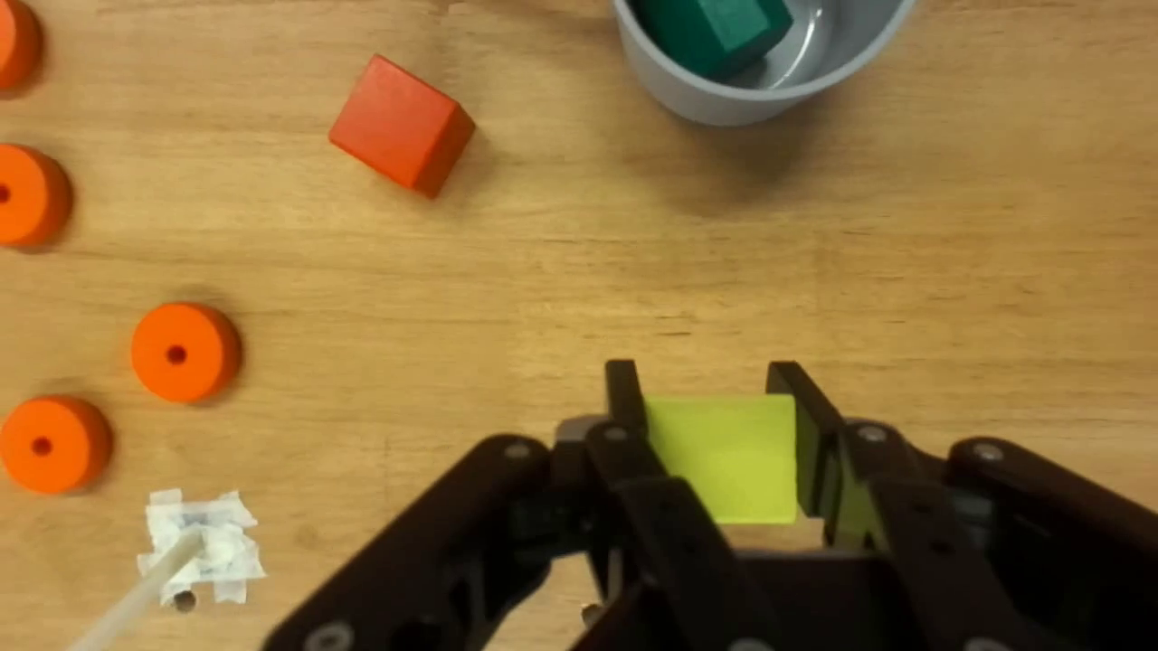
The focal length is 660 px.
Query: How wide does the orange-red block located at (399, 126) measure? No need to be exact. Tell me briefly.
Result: Maybe 40 mm.
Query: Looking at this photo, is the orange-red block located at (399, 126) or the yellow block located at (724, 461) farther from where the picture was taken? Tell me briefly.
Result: Farther: the orange-red block
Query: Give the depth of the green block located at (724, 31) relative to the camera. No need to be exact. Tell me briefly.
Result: About 196 mm.
